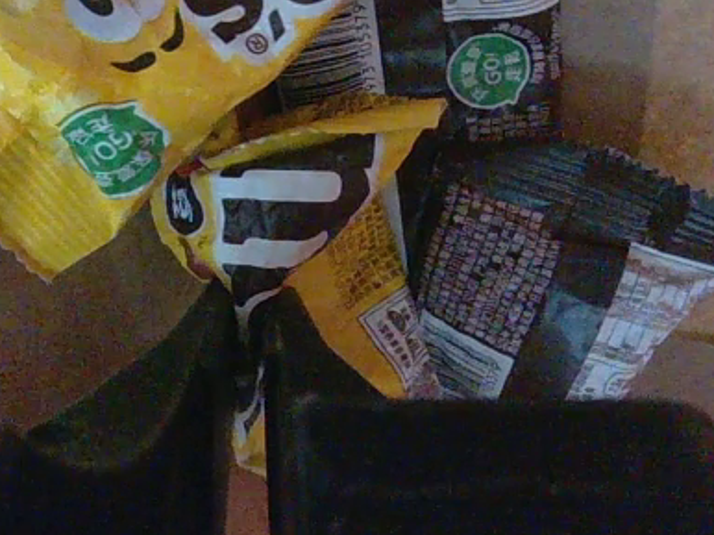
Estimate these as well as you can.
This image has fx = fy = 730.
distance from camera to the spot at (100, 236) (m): 0.100
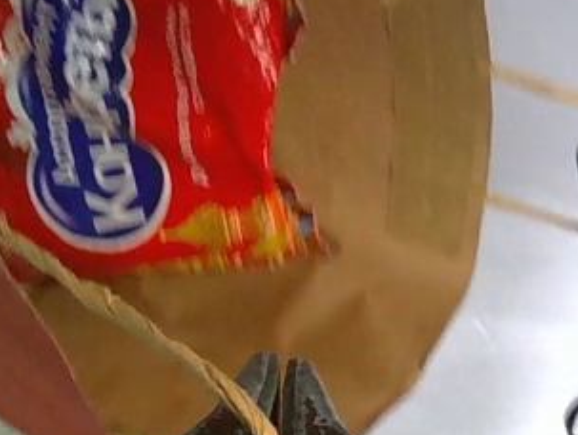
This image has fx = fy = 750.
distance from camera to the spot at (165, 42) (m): 0.303
